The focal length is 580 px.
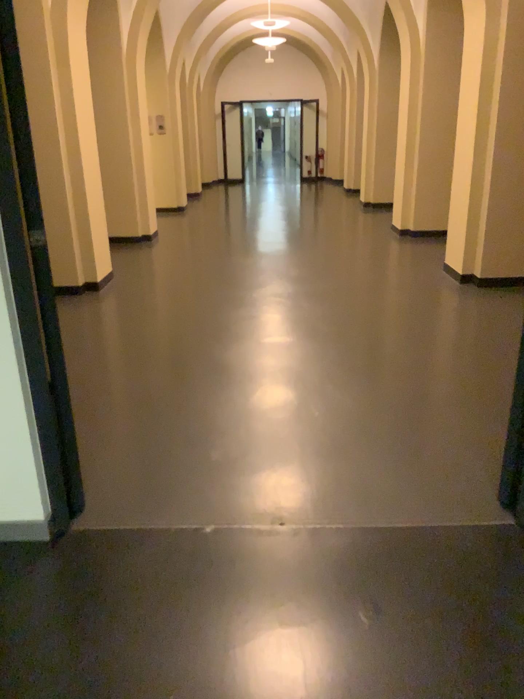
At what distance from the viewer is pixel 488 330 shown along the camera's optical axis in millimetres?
4234

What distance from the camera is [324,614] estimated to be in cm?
180

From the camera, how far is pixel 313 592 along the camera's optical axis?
189cm

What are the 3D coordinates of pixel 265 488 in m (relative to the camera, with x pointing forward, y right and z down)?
(2.47, 0.02, 0.62)

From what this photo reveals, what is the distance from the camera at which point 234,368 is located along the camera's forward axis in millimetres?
3734

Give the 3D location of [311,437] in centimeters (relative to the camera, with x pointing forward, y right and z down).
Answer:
(288, 25, 47)

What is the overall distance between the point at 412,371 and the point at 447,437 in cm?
82

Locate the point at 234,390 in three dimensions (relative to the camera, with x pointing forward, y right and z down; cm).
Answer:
(343, -15, 29)

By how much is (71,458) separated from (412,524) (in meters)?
1.31

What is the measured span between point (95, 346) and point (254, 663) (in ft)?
9.47

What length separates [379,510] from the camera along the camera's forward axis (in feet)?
7.54

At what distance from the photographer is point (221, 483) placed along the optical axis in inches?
99.0

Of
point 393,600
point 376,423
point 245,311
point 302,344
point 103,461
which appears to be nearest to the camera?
point 393,600

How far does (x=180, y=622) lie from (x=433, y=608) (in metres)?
0.78

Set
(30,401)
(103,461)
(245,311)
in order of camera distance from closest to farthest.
(30,401) < (103,461) < (245,311)

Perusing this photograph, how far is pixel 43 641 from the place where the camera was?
1.72m

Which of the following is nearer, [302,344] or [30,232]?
[30,232]

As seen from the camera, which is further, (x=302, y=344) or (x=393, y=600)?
(x=302, y=344)

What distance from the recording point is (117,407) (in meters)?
3.27

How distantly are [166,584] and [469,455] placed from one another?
4.86 feet

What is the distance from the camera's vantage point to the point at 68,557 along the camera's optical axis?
2.07m

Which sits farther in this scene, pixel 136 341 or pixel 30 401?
pixel 136 341

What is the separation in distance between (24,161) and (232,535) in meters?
1.48
